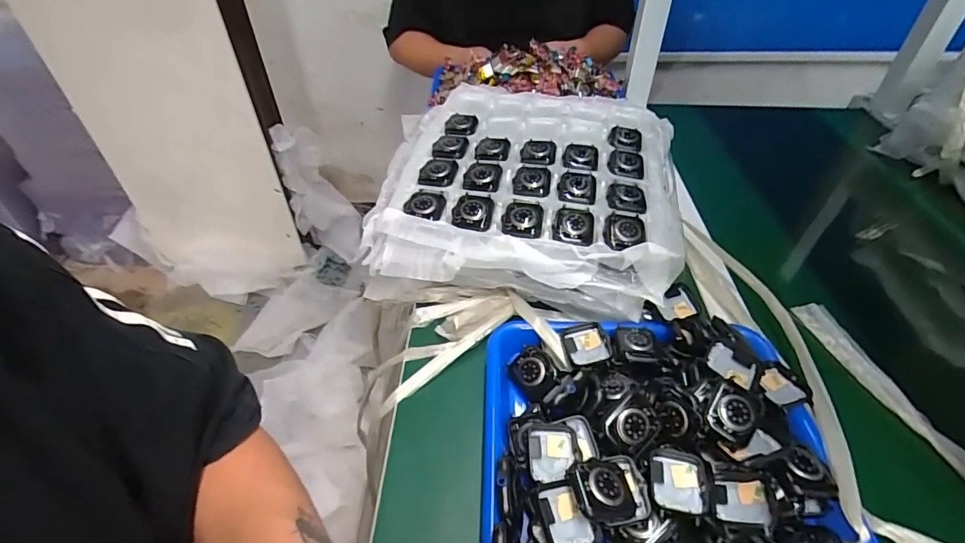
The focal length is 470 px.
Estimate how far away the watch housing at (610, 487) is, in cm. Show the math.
Endpoints: (595, 458), (616, 527)
True size ≈ 4.7 cm
Size in pixels = √((616 − 595)² + (527 − 458)²) = 72 px
Depth = focal length × true size / size in pixels = 470 × 4.7 / 72 = 30.7 cm
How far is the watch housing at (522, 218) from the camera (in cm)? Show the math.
Endpoints: (501, 220), (543, 220)
True size ≈ 4.0 cm
Size in pixels = 543 − 501 = 42 px
Depth = focal length × true size / size in pixels = 470 × 4.0 / 42 = 44.8 cm
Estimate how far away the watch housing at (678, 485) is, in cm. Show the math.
Endpoints: (678, 451), (678, 512)
True size ≈ 4.2 cm
Size in pixels = 512 − 451 = 61 px
Depth = focal length × true size / size in pixels = 470 × 4.2 / 61 = 32.4 cm
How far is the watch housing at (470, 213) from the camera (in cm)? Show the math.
Endpoints: (451, 213), (492, 213)
True size ≈ 4.0 cm
Size in pixels = 492 − 451 = 41 px
Depth = focal length × true size / size in pixels = 470 × 4.0 / 41 = 45.9 cm
